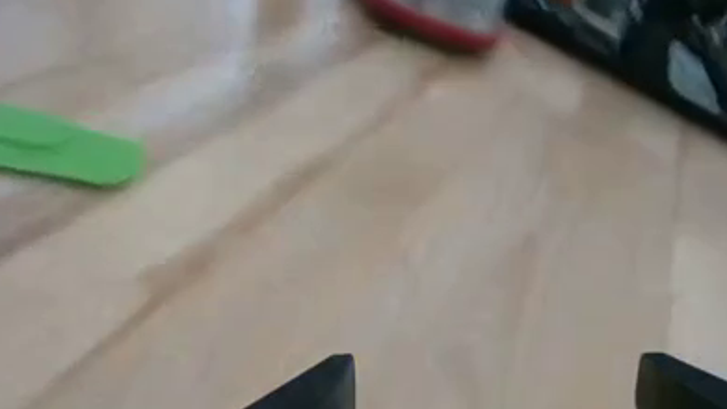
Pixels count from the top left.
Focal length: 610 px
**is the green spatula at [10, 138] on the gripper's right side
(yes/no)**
no

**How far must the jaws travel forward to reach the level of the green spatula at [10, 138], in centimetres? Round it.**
approx. 13 centimetres

